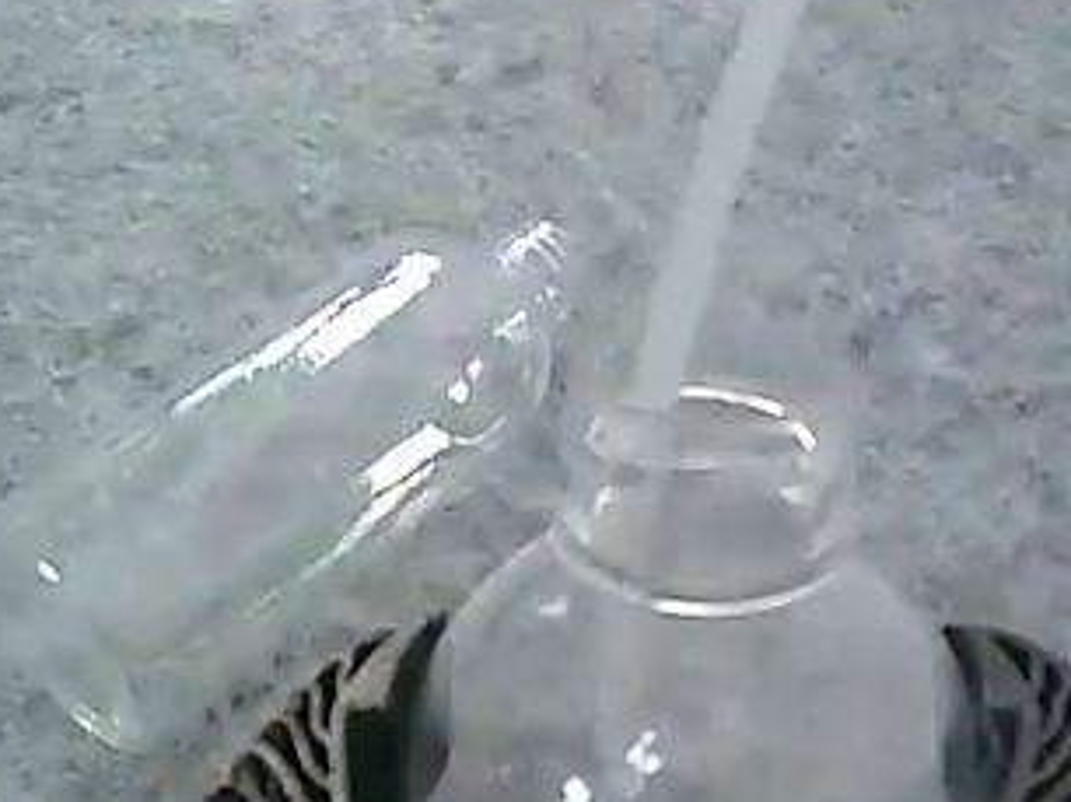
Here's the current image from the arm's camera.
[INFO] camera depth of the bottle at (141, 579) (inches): 10.1
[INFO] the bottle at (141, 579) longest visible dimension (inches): 4.5
